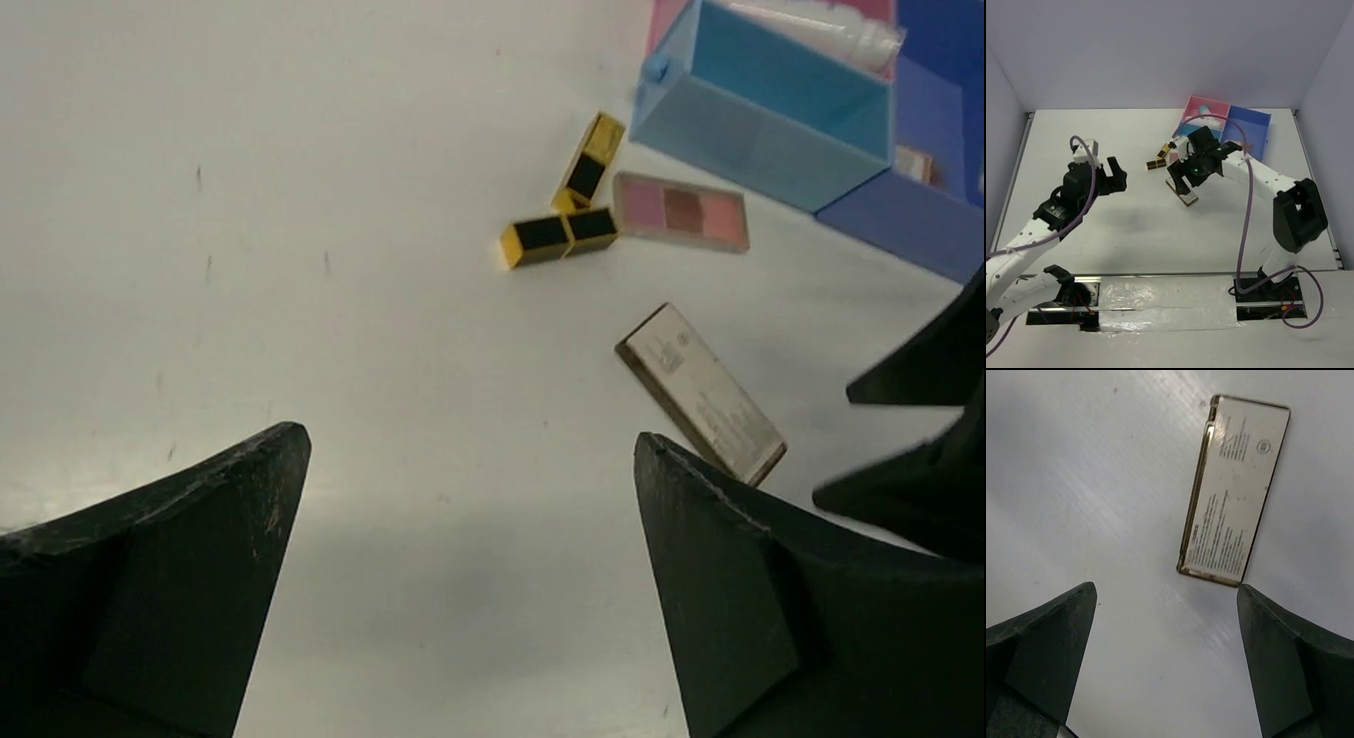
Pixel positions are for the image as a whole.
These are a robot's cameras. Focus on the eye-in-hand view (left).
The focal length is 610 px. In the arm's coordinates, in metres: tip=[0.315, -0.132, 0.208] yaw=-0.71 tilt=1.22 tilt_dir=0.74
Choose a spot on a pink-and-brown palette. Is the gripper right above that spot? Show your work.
Pink-and-brown palette: pixel (681, 211)
Spot straight below the gripper: (370, 511)
Offset right in the image ~ 0.205 m
Offset up in the image ~ 0.216 m
Image right, in the arm's axes = (cos(yaw), sin(yaw)) = (cos(-0.71), sin(-0.71)) = (0.758, -0.652)
Image up, in the arm's axes = (-sin(yaw), cos(yaw)) = (0.652, 0.758)
Move = offset right * image right + offset up * image up = 0.205 * (0.758, -0.652) + 0.216 * (0.652, 0.758) = (0.296, 0.030) m
Target = tip + move = (0.315, -0.132) + (0.296, 0.030) = (0.611, -0.102) m
Length of the move = sqrt(0.296**2 + 0.030**2) = 0.298 m
Lined up (within 0.02 m)? 0.298 >= 0.02, so no
